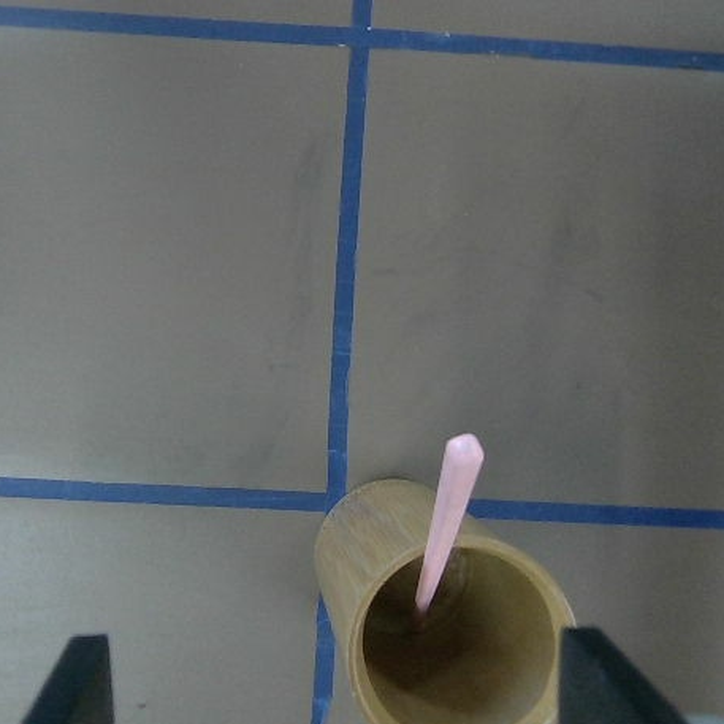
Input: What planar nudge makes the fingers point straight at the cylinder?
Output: right by 63 mm, then down by 84 mm
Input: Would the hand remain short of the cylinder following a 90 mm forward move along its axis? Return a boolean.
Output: true
